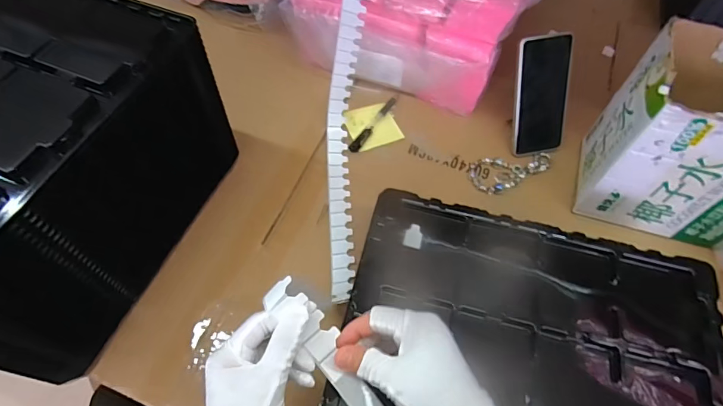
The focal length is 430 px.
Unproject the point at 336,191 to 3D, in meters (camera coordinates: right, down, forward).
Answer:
(-0.034, -0.015, 0.596)

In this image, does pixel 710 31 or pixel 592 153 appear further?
pixel 592 153

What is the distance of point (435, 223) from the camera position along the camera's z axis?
1.611 feet

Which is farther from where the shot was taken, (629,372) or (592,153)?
(592,153)

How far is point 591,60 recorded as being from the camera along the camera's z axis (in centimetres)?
75.6

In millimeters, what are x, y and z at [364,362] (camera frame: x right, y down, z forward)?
(2, 121, 325)

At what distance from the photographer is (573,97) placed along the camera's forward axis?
2.345 feet

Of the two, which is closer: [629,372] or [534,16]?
[629,372]

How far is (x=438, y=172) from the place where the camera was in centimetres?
62.1

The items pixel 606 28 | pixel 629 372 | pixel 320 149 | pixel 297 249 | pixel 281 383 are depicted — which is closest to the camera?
pixel 281 383

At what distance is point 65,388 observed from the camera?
3.682ft

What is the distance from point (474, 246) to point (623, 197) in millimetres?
222

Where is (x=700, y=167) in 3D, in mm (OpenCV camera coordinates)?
(371, -39, 469)

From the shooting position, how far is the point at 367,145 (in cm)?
63.9

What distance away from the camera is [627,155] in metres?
0.483

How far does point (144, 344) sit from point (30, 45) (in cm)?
32.3

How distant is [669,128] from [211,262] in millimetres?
532

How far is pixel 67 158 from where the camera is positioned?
13.57 inches

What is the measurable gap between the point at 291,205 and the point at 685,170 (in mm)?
472

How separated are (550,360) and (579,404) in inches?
1.72

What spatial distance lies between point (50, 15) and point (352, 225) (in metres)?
0.396

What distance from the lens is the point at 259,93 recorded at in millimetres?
678

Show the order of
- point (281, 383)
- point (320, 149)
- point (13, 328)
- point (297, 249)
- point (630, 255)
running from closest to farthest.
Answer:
point (281, 383)
point (13, 328)
point (630, 255)
point (297, 249)
point (320, 149)
